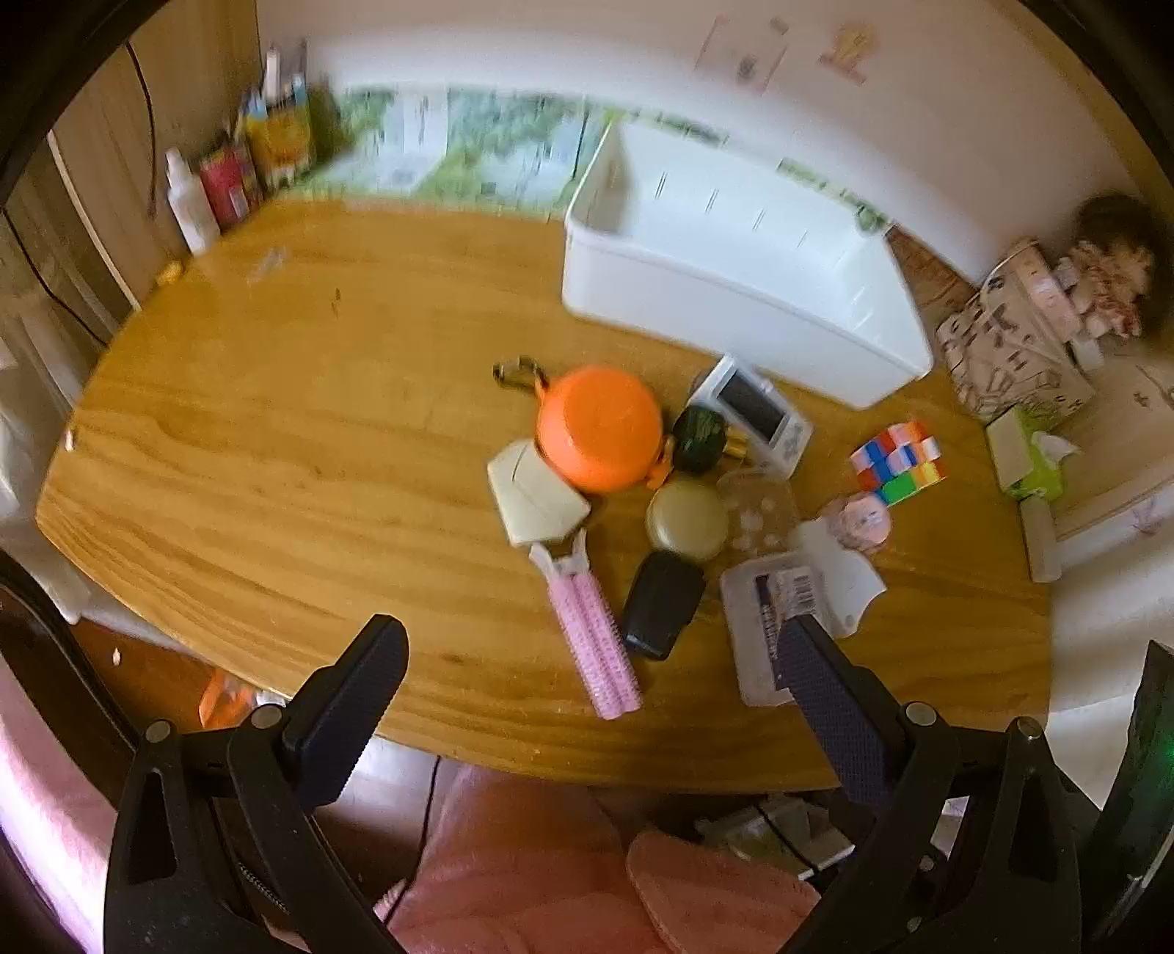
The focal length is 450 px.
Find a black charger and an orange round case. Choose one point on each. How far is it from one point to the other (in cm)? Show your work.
Black charger: pixel (661, 604), depth ≈ 23.7 cm
Orange round case: pixel (599, 428), depth ≈ 24.8 cm
Gap across the image ≈ 10.2 cm
Depth gap = 24.8 - 23.7 = 1.1 cm
Distance = √(gap across the image² + depth gap²) = √(10.2² + 1.1²) = 10.3 cm
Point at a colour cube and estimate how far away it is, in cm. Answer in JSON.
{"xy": [899, 463], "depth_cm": 28.3}
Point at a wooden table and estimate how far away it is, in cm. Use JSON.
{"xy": [257, 441], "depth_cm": 24.9}
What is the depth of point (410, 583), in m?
0.239
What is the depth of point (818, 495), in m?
0.312
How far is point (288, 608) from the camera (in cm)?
21.7
